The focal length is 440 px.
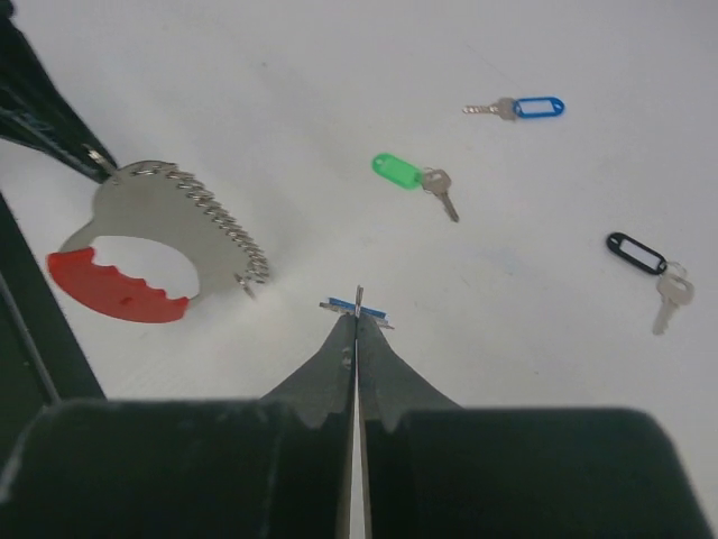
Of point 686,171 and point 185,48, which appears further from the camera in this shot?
point 185,48

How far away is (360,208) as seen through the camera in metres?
0.370

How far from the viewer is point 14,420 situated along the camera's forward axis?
1.021 feet

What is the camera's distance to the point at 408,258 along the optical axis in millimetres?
350

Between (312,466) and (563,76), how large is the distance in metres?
0.470

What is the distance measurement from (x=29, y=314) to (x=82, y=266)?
0.194 meters

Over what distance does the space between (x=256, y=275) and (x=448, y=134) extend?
0.703 ft

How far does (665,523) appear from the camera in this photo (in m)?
0.028

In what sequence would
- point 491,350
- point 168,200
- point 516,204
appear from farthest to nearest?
point 516,204, point 491,350, point 168,200

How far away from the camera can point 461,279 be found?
342 millimetres

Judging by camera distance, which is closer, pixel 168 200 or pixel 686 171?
pixel 168 200

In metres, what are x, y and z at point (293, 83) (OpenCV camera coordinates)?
(-0.066, -0.188, 0.427)

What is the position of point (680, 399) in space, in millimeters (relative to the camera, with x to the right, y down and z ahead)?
(223, 86, 301)

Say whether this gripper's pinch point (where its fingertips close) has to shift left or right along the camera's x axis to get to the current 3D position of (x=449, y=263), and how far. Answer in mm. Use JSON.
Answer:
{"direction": "right", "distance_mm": 72}

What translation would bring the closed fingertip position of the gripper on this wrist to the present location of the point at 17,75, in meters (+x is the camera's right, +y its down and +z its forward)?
(-0.123, -0.090, 0.008)

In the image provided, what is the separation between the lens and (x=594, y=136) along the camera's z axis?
388mm

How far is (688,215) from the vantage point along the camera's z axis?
355mm

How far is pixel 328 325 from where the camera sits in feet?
1.089

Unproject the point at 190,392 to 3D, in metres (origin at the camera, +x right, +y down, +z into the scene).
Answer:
(-0.124, 0.085, 0.317)

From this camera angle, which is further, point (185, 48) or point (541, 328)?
point (185, 48)

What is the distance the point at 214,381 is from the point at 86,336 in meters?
0.111

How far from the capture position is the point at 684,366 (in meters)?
0.309

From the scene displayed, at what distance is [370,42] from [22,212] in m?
0.364

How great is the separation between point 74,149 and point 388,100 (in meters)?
0.300

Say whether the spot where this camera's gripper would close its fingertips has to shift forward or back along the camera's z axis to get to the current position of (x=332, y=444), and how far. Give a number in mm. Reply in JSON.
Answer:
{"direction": "back", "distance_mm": 106}

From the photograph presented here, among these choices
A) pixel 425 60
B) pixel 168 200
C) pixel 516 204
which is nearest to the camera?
pixel 168 200

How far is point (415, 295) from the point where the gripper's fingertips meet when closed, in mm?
194
